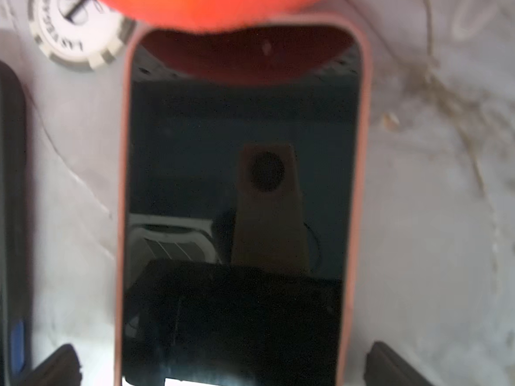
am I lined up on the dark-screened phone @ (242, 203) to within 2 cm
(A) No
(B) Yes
A
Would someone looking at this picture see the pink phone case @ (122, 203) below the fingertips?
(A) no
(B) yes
A
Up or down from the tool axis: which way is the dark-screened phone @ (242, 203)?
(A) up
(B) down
A
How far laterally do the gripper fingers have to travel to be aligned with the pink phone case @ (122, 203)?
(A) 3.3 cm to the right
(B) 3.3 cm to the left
B
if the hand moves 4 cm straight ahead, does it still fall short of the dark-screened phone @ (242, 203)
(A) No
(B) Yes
A
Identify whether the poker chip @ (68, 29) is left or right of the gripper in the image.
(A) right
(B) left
B
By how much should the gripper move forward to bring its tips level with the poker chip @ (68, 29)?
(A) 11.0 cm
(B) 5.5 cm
B
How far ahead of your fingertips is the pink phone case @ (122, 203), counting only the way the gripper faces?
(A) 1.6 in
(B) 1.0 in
B
